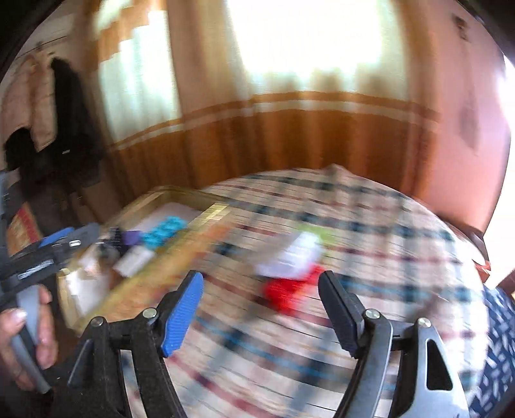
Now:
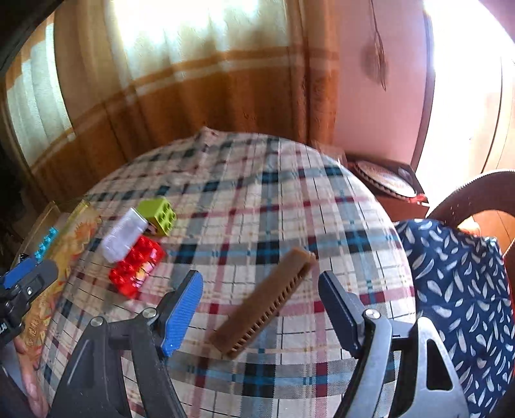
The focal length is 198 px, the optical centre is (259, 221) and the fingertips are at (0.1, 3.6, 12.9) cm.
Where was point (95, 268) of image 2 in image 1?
[230, 274]
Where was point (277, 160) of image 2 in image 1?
[408, 217]
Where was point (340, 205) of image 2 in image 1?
[453, 265]
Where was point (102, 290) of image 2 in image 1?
[243, 299]
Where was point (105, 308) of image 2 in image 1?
[246, 319]
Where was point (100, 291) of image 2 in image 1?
[240, 300]
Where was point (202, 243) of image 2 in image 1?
[357, 276]
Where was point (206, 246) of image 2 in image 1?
[360, 280]
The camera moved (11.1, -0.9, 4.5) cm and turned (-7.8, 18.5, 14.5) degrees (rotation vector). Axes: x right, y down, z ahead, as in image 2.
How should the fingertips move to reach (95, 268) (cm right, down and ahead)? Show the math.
Same point in image 1: (230, 274)
Lens distortion: too large to triangulate
Depth by eye ≈ 18.5 cm
Right of the camera ≈ -21.4 cm
Down from the camera ≈ 6.1 cm
Offset = (right, down, depth) - fingertips = (-21.4, 6.1, 18.5) - (0.1, 3.6, 12.9) = (-21.5, 2.5, 5.6) cm
Between the fingers? no
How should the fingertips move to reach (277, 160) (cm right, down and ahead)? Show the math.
Same point in image 1: (408, 217)
Lens distortion: too large to triangulate
Depth by eye ≈ 26.7 cm
Right of the camera ≈ 2.4 cm
Down from the camera ≈ -8.5 cm
Offset = (right, down, depth) - fingertips = (2.4, -8.5, 26.7) - (0.1, 3.6, 12.9) = (2.3, -12.1, 13.8) cm
Between the fingers? no
